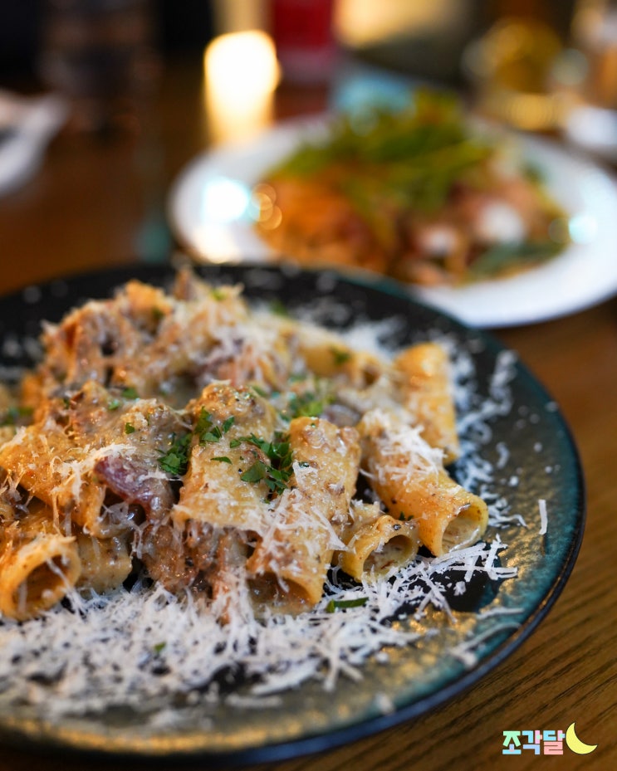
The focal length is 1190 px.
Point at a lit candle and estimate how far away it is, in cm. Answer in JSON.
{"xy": [239, 84], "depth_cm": 76.3}
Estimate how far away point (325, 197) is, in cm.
55.7
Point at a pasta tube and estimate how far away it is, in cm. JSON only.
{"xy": [308, 515], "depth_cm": 32.3}
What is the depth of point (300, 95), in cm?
74.6
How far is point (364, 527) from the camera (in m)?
0.336
